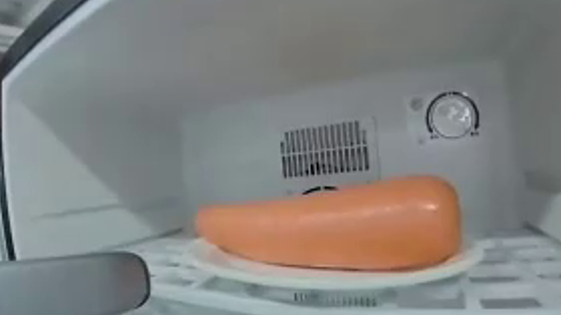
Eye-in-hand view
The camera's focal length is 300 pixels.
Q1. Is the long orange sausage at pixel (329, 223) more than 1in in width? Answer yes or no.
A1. Yes

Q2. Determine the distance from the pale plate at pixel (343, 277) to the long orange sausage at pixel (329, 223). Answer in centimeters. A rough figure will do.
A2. The actual distance between the pale plate at pixel (343, 277) and the long orange sausage at pixel (329, 223) is close to 3cm.

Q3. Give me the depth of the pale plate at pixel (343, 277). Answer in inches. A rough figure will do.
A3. From the lens, the pale plate at pixel (343, 277) is about 6in away.

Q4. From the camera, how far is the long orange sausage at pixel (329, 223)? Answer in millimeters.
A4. The long orange sausage at pixel (329, 223) sits 154mm from the camera.

